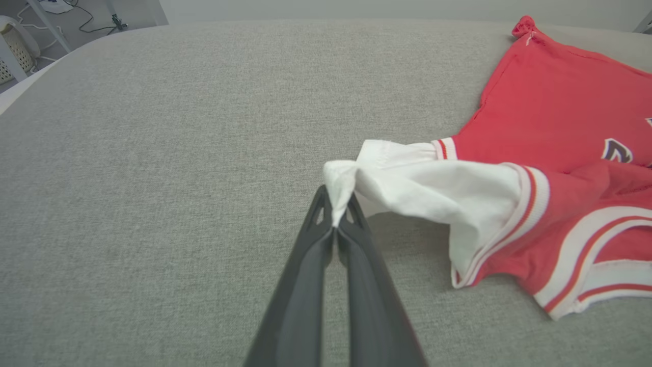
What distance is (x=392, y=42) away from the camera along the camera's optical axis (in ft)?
0.911

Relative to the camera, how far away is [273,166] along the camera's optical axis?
0.171 meters

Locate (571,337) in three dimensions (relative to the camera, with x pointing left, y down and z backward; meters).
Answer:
(-0.123, 0.081, -0.116)

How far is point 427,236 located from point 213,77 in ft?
0.738

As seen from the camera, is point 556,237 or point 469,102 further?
point 469,102

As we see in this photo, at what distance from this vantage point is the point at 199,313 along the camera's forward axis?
12.1cm

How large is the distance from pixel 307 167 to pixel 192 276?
0.092 meters

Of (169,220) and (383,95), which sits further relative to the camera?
(383,95)

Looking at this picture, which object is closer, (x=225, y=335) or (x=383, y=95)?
(x=225, y=335)

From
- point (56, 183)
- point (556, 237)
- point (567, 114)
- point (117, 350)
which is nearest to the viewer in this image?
point (117, 350)

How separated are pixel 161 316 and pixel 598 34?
1.973ft

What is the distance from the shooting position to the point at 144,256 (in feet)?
0.446

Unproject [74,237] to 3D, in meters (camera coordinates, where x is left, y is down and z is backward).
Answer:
(0.149, 0.037, -0.141)

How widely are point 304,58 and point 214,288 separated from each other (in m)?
0.220

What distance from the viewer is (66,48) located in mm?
890

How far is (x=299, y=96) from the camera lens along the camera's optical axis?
0.214 metres

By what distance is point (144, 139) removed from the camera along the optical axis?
0.185 metres

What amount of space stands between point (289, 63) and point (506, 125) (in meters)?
0.203

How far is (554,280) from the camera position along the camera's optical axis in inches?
4.99

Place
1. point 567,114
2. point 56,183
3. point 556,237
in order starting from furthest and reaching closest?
point 567,114, point 56,183, point 556,237

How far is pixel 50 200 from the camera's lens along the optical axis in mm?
156

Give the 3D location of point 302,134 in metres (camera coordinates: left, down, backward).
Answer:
(0.017, -0.031, -0.188)

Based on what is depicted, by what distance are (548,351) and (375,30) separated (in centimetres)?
32.3
